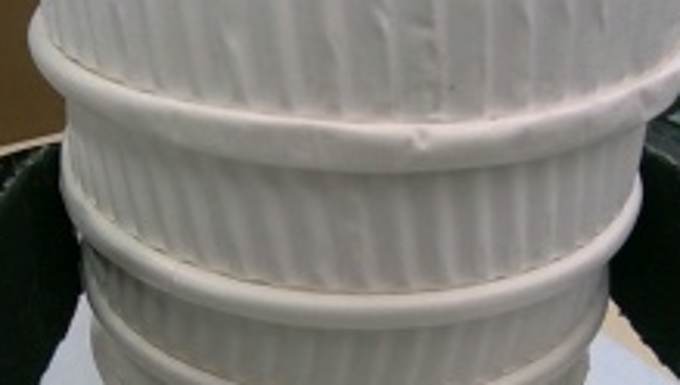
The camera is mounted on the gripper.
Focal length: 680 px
Operator: Determine the distance from point (222, 190) to point (535, 352). (in mm)
Robot: approx. 43 mm
Operator: What's the length of the vector from point (383, 277) to point (324, 110), in mm?
Robot: approx. 19 mm
Operator: depth from camera for point (383, 277)
(in mm)
Robot: approx. 68 mm
Operator: What's the length of the vector from point (482, 290) to point (669, 299), in mm?
Robot: approx. 37 mm
Operator: What's the range from the camera to point (324, 110), in mm?
Robot: approx. 61 mm
Operator: depth of point (669, 299)
(in mm)
Robot: approx. 93 mm
